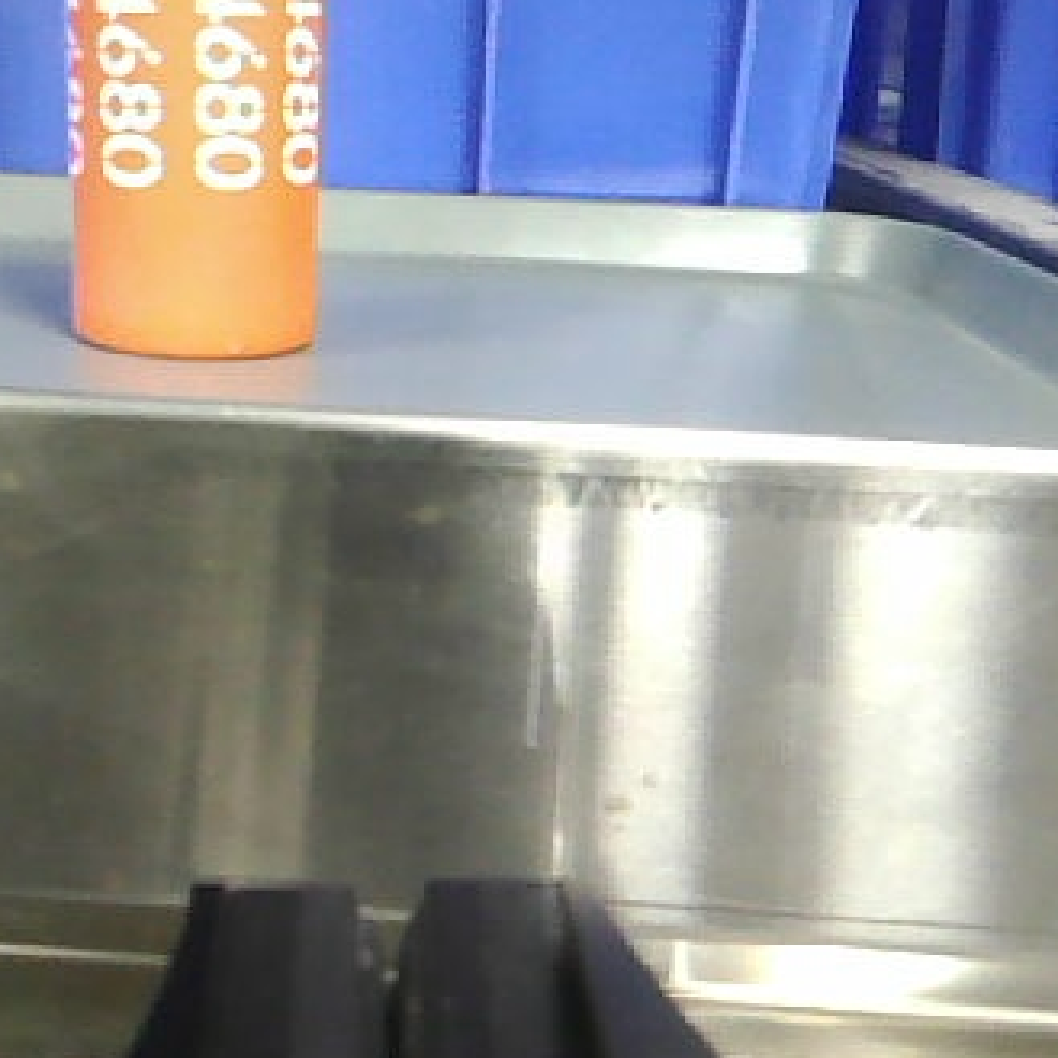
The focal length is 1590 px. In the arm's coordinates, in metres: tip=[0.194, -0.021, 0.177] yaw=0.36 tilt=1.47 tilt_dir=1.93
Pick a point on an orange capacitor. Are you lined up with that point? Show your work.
Orange capacitor: at (197, 110)
Going straight down, the gripper lands at: (374, 955)
Offset right in the image ≈ -0.029 m
Offset up in the image ≈ 0.182 m
Image right, in the arm's axes = (cos(yaw), sin(yaw)) = (cos(0.36), sin(0.36)) = (0.936, 0.352)
Image up, in the arm's axes = (-sin(yaw), cos(yaw)) = (-0.352, 0.936)
Move = offset right * image right + offset up * image up = -0.029 * (0.936, 0.352) + 0.182 * (-0.352, 0.936) = (-0.091, 0.160) m
New position = tip + move = (0.194, -0.021) + (-0.091, 0.160) = (0.103, 0.139) m
Distance to move = sqrt((-0.091)^2 + 0.160^2) = 0.184 m
Lined up (within 0.02 m)? 0.184 >= 0.02, so no
